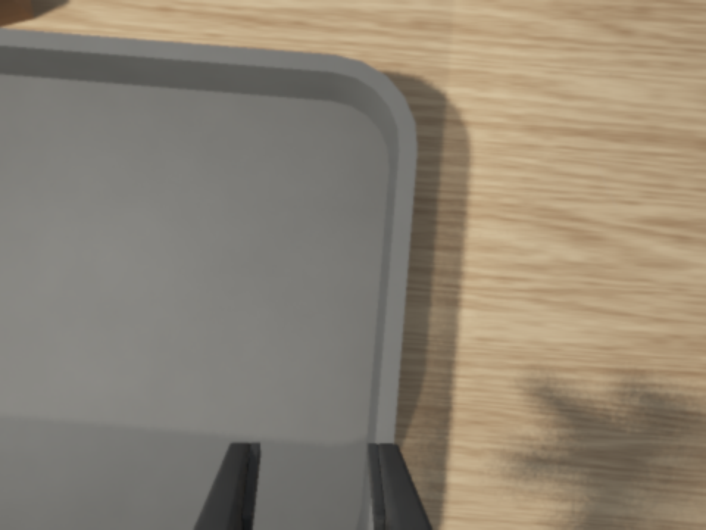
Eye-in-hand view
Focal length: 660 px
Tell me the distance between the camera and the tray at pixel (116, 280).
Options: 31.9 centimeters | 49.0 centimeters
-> 31.9 centimeters
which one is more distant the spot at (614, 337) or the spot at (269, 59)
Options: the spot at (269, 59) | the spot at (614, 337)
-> the spot at (614, 337)
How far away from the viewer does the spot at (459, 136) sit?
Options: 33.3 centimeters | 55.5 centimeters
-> 33.3 centimeters
